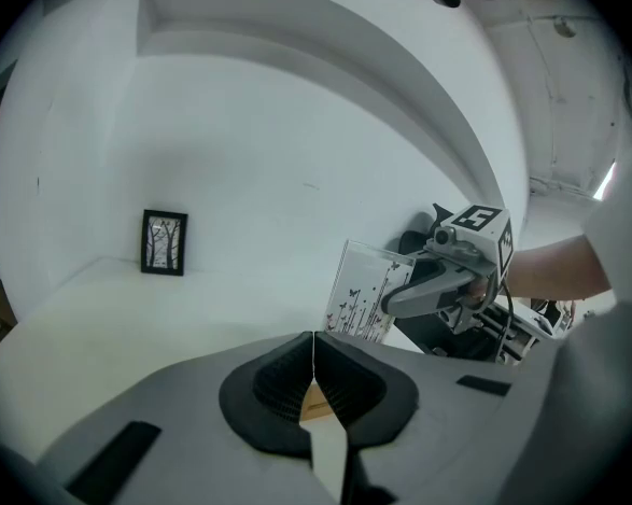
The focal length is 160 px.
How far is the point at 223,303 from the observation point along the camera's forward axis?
1.355ft

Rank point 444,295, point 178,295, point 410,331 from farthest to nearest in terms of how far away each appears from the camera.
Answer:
point 410,331 → point 178,295 → point 444,295

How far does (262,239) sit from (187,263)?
0.691ft

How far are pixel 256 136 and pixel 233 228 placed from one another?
0.783 feet

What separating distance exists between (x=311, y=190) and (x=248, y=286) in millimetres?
325

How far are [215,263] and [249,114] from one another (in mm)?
387

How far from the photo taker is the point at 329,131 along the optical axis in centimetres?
39.0

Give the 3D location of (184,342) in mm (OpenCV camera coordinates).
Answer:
(-427, 297, 402)

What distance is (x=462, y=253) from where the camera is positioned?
0.151m

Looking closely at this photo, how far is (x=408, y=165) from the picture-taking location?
526mm

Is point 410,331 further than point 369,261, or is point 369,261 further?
point 410,331

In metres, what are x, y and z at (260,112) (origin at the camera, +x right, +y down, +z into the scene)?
(-0.135, -0.343, 0.312)

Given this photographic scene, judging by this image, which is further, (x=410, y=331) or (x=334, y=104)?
(x=410, y=331)

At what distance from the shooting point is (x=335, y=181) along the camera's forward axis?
446mm

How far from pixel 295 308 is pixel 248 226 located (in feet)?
0.992

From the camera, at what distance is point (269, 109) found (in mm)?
316

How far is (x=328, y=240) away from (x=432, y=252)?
1.093 feet

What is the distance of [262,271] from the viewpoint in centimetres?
44.9

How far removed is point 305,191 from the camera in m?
0.424

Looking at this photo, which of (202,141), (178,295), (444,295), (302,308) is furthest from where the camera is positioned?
(302,308)

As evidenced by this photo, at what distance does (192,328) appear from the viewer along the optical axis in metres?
0.401

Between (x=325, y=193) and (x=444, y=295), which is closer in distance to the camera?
(x=444, y=295)

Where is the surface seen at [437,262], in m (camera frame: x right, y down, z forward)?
(0.145, 0.012, 0.169)
